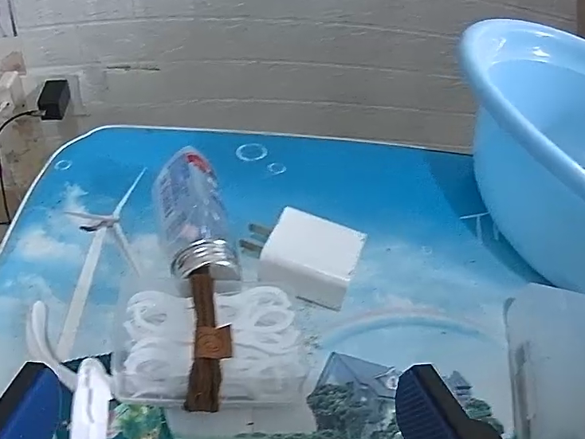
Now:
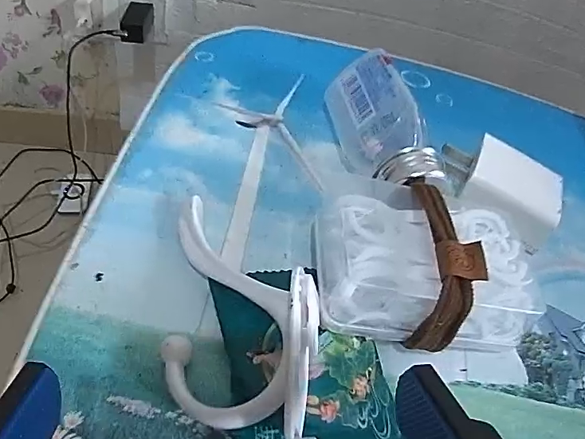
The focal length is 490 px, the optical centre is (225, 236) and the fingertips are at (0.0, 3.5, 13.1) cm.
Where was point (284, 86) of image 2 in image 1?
[126, 184]
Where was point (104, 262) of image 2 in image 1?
out of view
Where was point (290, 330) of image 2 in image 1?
[74, 408]
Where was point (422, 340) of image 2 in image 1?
[193, 406]
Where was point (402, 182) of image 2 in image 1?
[187, 273]
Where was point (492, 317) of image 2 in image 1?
[262, 381]
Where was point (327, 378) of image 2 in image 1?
[120, 438]
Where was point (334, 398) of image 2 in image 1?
out of view
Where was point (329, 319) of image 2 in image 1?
[118, 394]
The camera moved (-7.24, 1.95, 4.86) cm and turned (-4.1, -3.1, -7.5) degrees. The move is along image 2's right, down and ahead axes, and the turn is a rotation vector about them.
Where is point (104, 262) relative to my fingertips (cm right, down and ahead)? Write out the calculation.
Match in image 1: out of view, so can't triangulate
Depth by eye ≈ 17.5 cm
Right of the camera = (x − centre x) × depth / focal length = (104 − 225) × 17.5 / 490 = -4.3 cm
Down from the camera = (y − centre y) × depth / focal length = (262 − 236) × 17.5 / 490 = 0.9 cm
From the fingertips = (right, down, depth) − fingertips = (-4.3, 0.9, 17.5) − (0.0, 3.5, 13.1) = (-4.3, -2.6, 4.4) cm
Between the fingers? no
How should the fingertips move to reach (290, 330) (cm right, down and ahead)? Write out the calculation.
Match in image 1: (74, 408)
Lens distortion: too large to triangulate
Depth by eye ≈ 13.2 cm
Right of the camera = (x − centre x) × depth / focal length = (290 − 225) × 13.2 / 490 = 1.8 cm
Down from the camera = (y − centre y) × depth / focal length = (330 − 236) × 13.2 / 490 = 2.5 cm
From the fingertips = (right, down, depth) − fingertips = (1.8, 2.5, 13.2) − (0.0, 3.5, 13.1) = (1.8, -1.0, 0.1) cm
Between the fingers? yes
